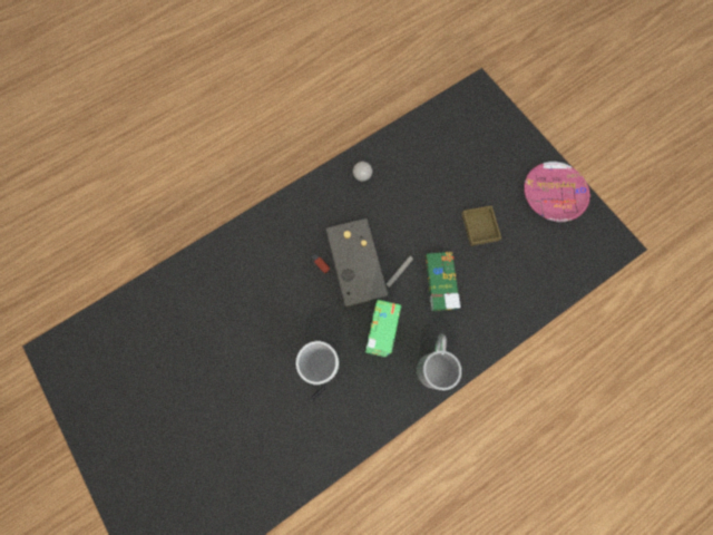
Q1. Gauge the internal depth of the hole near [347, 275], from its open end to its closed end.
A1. 0.01 meters

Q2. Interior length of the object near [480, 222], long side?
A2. 0.07 meters

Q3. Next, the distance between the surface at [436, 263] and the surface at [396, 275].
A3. 0.09 meters

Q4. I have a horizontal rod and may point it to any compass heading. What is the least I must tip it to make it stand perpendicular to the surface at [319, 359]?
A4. 90 deg

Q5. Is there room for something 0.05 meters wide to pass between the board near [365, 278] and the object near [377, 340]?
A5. no

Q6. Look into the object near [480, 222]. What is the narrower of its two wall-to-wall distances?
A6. 0.06 meters

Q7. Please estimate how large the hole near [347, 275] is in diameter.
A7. 0.03 meters

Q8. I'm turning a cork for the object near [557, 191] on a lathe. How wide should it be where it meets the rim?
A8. 0.14 meters

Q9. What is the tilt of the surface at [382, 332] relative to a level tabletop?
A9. 0 deg

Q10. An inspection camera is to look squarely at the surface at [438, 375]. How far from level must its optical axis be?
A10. 90 deg

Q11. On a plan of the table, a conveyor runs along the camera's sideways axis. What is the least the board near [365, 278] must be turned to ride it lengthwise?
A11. 76 deg

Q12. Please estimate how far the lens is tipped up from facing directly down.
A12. 15 deg

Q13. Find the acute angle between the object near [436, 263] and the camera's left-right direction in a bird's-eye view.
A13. 85 deg

